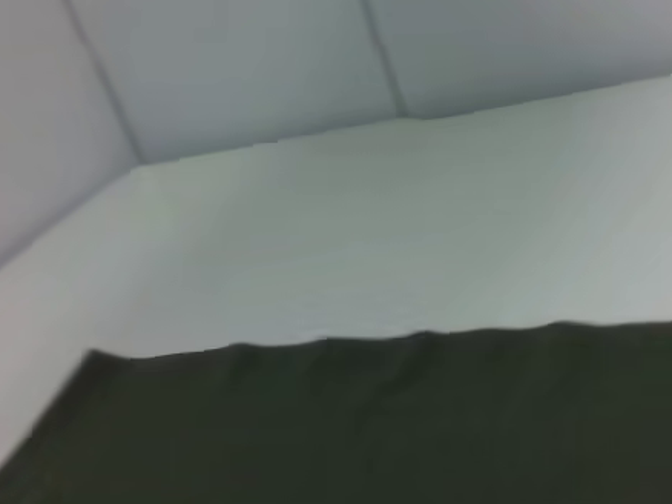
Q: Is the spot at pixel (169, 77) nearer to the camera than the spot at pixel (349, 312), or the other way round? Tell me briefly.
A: The spot at pixel (349, 312) sits closer.
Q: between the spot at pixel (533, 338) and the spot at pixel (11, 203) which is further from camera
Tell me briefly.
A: My answer is the spot at pixel (11, 203).
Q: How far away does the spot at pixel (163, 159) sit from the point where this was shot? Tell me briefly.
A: It's 111.5 centimeters away.
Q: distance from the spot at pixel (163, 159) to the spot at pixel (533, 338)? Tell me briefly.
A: That's roughly 68.9 centimeters.
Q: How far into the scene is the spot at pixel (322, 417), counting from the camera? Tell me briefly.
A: Depth: 52.7 centimeters.
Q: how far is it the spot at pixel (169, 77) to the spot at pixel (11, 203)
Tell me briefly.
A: It comes to 21.9 centimeters.
